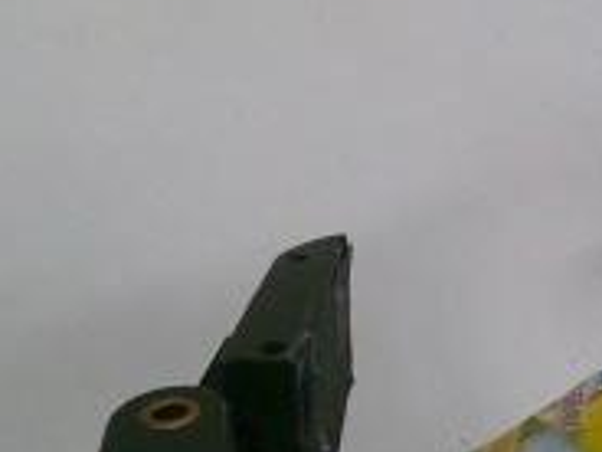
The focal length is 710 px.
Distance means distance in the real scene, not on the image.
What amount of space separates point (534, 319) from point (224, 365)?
0.816ft

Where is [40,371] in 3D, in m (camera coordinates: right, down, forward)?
(-0.078, 0.045, 0.229)

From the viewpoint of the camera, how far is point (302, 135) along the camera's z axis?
0.327 meters

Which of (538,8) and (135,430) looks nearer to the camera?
(135,430)

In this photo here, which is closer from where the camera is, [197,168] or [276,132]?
[197,168]

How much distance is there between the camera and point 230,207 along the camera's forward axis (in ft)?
0.950

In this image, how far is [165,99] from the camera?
316 mm

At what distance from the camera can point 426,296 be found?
28.9cm

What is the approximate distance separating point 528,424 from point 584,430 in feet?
0.086

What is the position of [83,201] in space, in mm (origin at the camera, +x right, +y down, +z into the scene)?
(-77, -8, 273)

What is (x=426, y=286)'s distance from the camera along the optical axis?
11.52 inches

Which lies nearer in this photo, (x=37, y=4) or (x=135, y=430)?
(x=135, y=430)

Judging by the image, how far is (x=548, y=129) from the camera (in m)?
0.387

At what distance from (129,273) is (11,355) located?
0.047m

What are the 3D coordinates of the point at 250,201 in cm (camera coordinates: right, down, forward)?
(-1.9, -0.9, 29.4)

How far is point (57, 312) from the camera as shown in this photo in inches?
9.57

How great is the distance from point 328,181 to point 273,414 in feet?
0.790

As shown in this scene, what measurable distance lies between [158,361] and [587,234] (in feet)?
0.724

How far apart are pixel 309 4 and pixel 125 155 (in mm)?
150

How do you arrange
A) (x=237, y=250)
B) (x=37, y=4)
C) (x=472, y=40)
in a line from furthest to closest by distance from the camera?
(x=472, y=40) > (x=37, y=4) > (x=237, y=250)

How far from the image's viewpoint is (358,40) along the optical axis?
1.254 ft

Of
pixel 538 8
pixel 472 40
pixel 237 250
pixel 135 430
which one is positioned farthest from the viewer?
pixel 538 8

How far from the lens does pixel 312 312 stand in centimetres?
8.6
